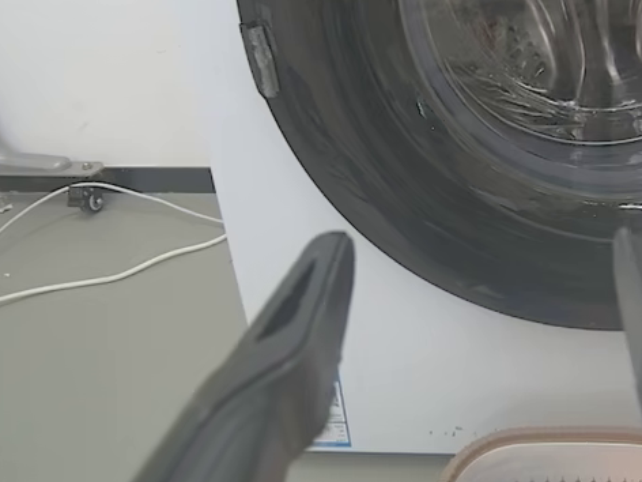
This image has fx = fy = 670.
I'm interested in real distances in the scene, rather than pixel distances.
The Euclidean distance from point (60, 86) to point (555, 22) measures 100 centimeters.
The segment joining point (566, 341) and point (614, 366) has a length of 5 centimeters.
The depth at point (248, 94) is 50 centimeters.
